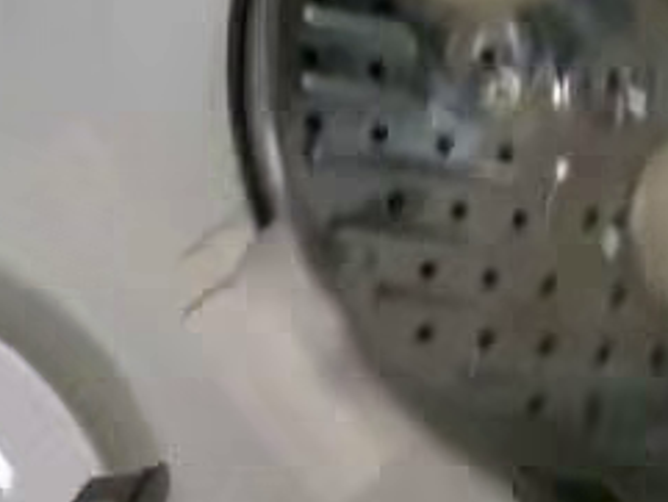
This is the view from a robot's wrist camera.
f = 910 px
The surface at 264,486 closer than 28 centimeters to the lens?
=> nope
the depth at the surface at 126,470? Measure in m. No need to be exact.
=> 0.46 meters
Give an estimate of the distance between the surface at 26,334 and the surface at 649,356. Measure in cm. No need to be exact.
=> 29 centimeters
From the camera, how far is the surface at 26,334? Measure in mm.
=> 447 millimeters
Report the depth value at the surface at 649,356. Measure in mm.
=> 364 millimeters
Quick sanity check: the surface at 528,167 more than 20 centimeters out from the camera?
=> yep
